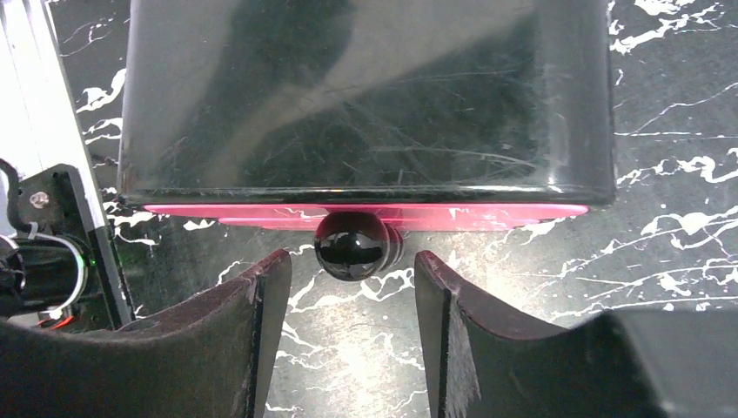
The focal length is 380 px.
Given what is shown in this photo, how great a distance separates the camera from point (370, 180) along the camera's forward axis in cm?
12.4

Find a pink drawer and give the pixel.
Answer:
[486,216]

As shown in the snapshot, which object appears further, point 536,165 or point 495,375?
point 536,165

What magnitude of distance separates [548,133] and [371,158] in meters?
0.057

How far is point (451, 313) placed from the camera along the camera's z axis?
0.283 ft

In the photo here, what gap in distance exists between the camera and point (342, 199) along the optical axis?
127 mm

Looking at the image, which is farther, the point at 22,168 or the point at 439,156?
the point at 22,168

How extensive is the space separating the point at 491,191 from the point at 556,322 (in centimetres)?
21.2

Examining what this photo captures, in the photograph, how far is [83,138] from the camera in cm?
35.6

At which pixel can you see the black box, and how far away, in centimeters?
(365, 95), 12.6 centimeters

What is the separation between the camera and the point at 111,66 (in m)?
0.359

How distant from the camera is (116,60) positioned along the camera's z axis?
359mm

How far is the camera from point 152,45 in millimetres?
141

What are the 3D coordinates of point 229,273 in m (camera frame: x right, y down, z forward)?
(-0.120, 0.051, 0.321)

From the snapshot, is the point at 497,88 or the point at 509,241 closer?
the point at 497,88

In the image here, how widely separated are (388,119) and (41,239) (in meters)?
0.355

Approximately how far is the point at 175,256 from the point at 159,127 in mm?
227

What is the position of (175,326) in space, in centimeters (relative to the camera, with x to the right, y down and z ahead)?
(-3.8, 2.2, 7.3)

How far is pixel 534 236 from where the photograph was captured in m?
0.290
